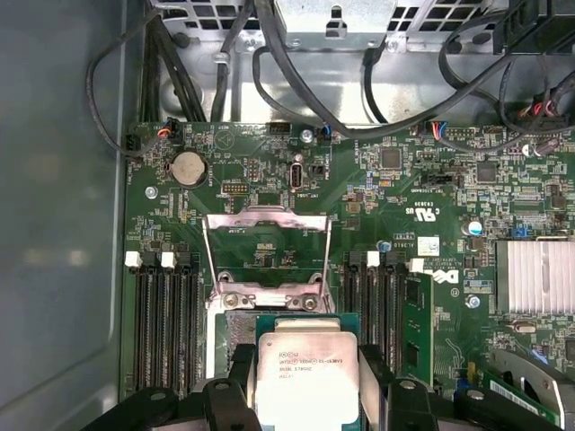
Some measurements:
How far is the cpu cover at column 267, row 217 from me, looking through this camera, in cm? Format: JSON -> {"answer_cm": 21.1}
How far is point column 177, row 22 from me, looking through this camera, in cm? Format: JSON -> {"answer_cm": 22.1}
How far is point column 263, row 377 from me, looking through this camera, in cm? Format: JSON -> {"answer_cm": 15.1}
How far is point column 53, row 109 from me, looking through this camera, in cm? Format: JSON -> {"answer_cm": 15.0}
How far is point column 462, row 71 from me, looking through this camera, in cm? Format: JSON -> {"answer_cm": 23.4}
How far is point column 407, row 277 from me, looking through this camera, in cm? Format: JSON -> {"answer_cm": 20.1}
